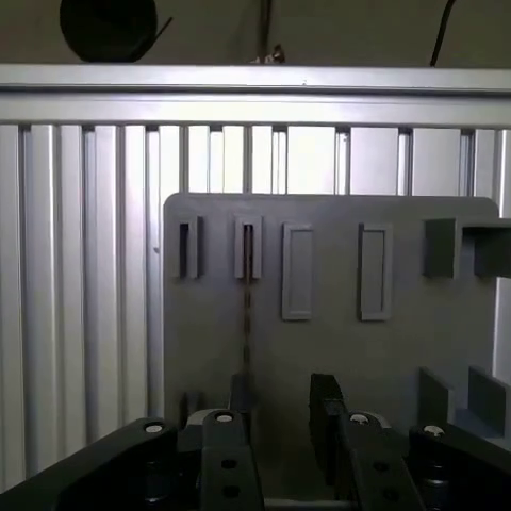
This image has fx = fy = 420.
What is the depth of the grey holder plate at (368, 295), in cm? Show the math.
Real size ≈ 20.6 cm
Edge pixels: (164, 345), (491, 348)
Size in pixels = √((491 − 164)² + (348 − 345)²) = 327 px
Distance from the camera = focal length × real size / size in pixels = 420 × 20.6 / 327 = 26.5 cm
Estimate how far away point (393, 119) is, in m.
0.261
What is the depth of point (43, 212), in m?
0.263
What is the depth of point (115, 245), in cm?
26.4
